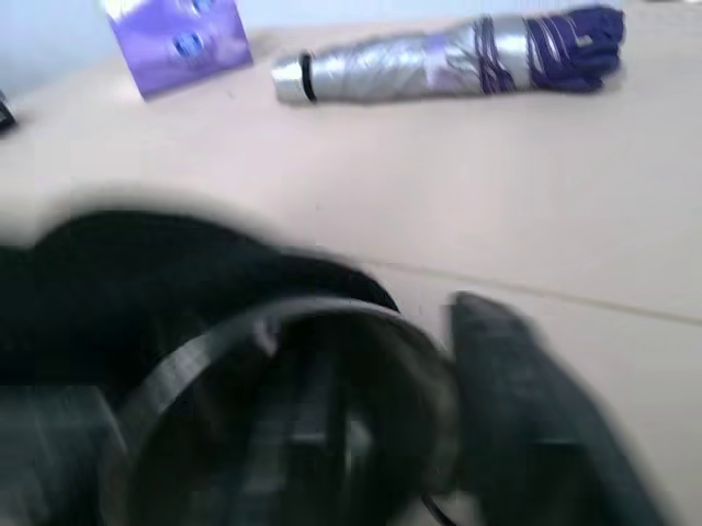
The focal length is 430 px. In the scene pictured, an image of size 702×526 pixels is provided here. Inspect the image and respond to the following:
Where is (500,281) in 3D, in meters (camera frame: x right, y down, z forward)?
(0.063, 0.007, 0.175)

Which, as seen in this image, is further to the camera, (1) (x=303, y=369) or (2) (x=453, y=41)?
(2) (x=453, y=41)

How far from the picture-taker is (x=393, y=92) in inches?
12.71

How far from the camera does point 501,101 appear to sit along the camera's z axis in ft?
0.962

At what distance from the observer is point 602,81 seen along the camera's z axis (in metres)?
0.282

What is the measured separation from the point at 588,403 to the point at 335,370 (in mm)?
40

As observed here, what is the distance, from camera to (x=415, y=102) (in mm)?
319

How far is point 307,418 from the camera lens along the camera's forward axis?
64mm

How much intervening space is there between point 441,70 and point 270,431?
0.296 metres

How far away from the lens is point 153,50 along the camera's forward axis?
430 mm

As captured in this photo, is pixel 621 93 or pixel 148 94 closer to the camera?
pixel 621 93

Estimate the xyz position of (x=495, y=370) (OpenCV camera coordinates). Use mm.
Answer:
(23, 17, 67)

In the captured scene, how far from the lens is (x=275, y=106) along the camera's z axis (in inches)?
14.51

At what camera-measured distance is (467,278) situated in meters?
0.179

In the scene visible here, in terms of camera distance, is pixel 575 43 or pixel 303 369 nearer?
pixel 303 369

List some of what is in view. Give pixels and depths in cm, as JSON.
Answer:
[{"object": "metal cup", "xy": [291, 411], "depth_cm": 6.5}]

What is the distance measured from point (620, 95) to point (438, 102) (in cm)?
11.4

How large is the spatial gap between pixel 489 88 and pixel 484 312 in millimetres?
264
